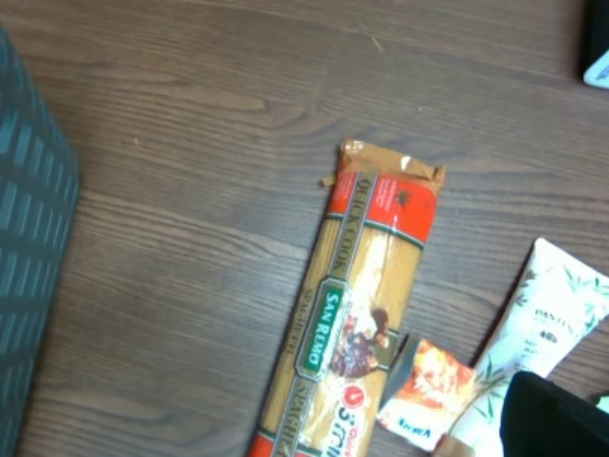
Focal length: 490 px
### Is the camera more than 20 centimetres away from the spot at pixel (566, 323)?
yes

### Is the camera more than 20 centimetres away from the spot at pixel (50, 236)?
yes

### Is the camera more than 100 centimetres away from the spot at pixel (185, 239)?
no

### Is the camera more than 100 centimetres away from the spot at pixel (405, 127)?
no

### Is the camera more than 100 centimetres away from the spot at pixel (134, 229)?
no

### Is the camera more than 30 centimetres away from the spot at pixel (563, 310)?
yes

